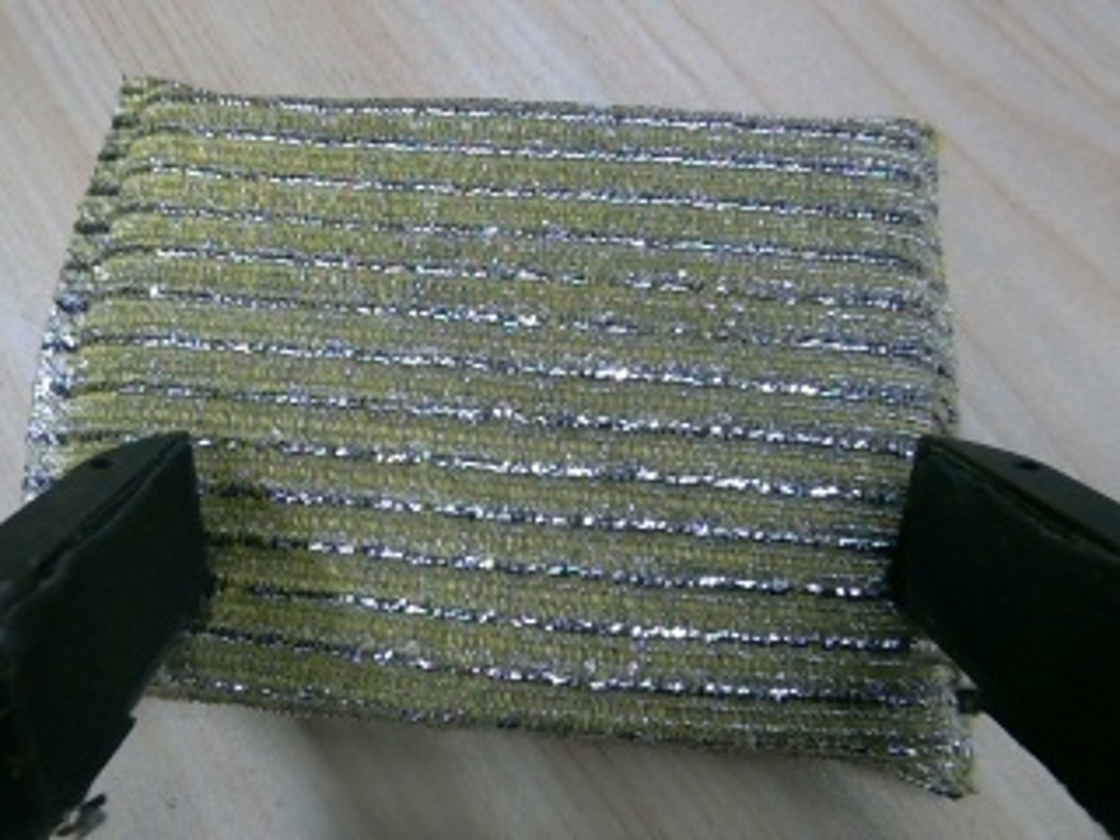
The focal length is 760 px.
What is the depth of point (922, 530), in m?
0.08
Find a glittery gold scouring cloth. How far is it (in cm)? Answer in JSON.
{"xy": [537, 341], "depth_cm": 9.6}
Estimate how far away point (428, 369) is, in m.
0.10
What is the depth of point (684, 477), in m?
0.09
